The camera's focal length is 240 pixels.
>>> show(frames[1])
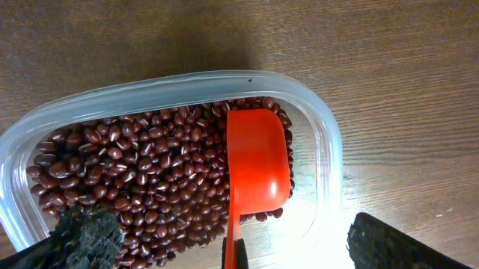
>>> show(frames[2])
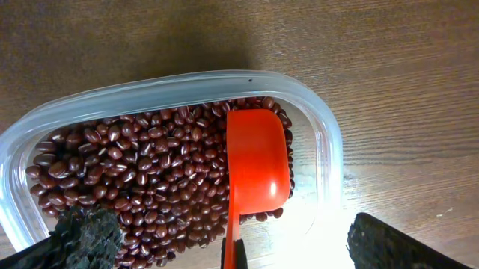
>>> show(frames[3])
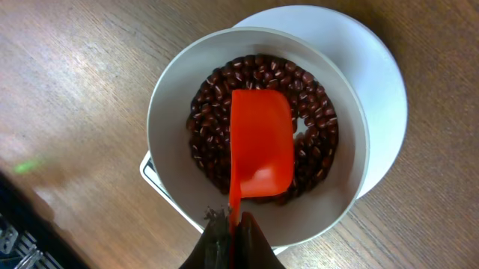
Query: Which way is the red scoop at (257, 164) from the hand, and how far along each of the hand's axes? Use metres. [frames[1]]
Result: Right 0.010m, then up 0.006m, then forward 0.033m.
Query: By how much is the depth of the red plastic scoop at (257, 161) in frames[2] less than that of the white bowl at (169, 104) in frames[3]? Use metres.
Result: 0.023m.
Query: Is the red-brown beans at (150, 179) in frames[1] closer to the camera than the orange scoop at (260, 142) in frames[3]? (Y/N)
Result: N.
